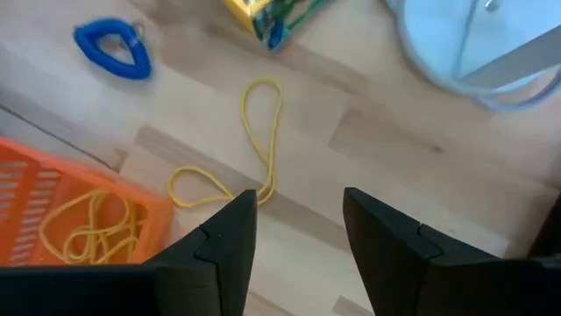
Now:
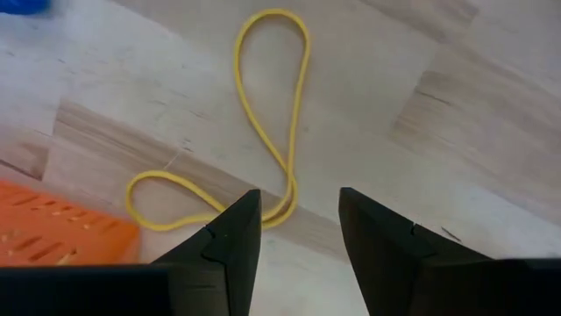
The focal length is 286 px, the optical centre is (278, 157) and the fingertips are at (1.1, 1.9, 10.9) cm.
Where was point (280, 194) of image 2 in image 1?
[264, 182]
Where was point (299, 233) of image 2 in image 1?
[276, 212]
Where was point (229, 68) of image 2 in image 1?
[238, 109]
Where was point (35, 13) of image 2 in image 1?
[143, 78]
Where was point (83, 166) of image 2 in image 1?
[147, 163]
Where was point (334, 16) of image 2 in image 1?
[294, 81]
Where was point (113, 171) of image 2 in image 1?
[164, 166]
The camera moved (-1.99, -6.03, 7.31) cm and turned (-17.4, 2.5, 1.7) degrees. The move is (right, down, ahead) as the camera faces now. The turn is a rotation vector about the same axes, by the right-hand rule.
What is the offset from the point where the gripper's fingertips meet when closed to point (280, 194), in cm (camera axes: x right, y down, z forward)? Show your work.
Same point in image 1: (264, 182)
Lens distortion: small
Corrected for the turn = (264, 182) rotated by (17.4, -2.5, -1.7) degrees = (250, 95)
Disparity in y = 95 - 194 = -99 px
Pixels from centre = 95 - 157 = -62 px
Depth = (focal length * move down - pixels from centre * move ahead) / disparity = (286 * (-6.03) - (-62) * 7.31) / (-99) = (-1724.58 - (-453.22)) / (-99) = -1271.36 / (-99) = 12.8 cm
Right of the camera = (x - centre x) * depth / focal length = (280 - 278) * 12.8 / 286 = 0.1 cm
Down from the camera = (y - centre y) * depth / focal length = (194 - 157) * 12.8 / 286 = 1.7 cm
From the fingertips = (right, down, depth) - fingertips = (0.1, 1.7, 12.8) - (1.1, 1.9, 10.9) = (-1.0, -0.2, 1.9) cm
Is that point where the fingertips would close? no
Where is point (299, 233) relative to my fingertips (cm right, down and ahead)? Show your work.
Same point in image 1: (276, 212)
Lens distortion: small
Corrected for the turn = (276, 212) rotated by (17.4, -2.5, -1.7) degrees = (264, 125)
Disparity in y = 125 - 233 = -108 px
Pixels from centre = 125 - 157 = -32 px
Depth = (focal length * move down - pixels from centre * move ahead) / disparity = (286 * (-6.03) - (-32) * 7.31) / (-108) = (-1724.58 - (-233.92)) / (-108) = -1490.66 / (-108) = 13.8 cm
Right of the camera = (x - centre x) * depth / focal length = (299 - 278) * 13.8 / 286 = 1.0 cm
Down from the camera = (y - centre y) * depth / focal length = (233 - 157) * 13.8 / 286 = 3.7 cm
From the fingertips = (right, down, depth) - fingertips = (1.0, 3.7, 13.8) - (1.1, 1.9, 10.9) = (-0.1, 1.8, 2.9) cm
Is that point where the fingertips would close? no
